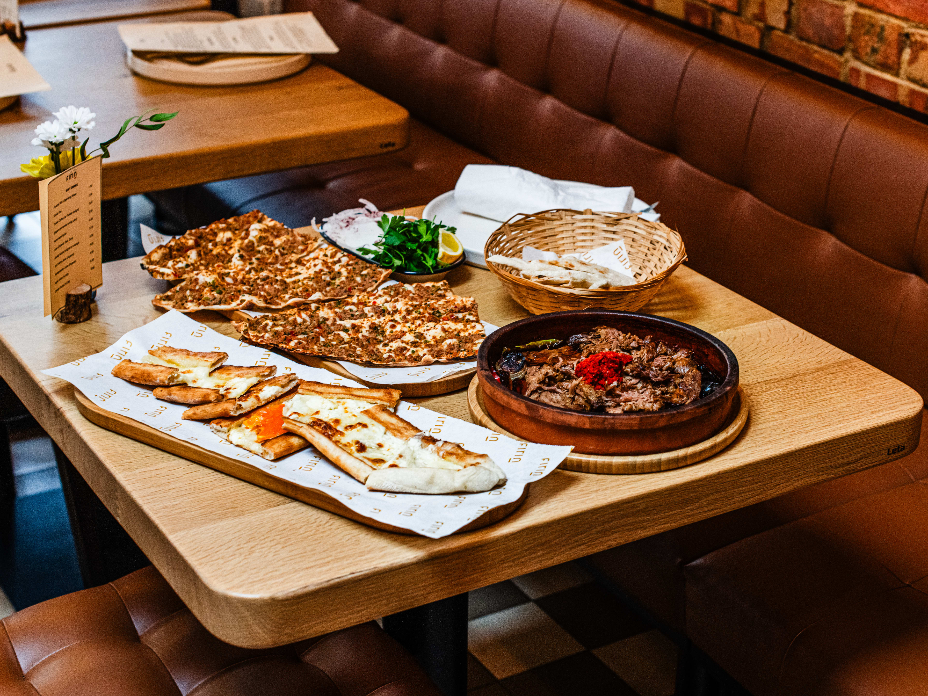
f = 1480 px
camera distance difference the lahmacun flatbread near x=379, y=328 vs the terracotta bowl near x=609, y=424: 0.24 m
distance from camera to the surface at x=360, y=438: 1.34 m
nearer to lens (the white plate on table near x=483, y=225 / the round wooden trivet near x=623, y=461): The round wooden trivet
the surface at x=573, y=60 distance from viewpoint: 2.37 m
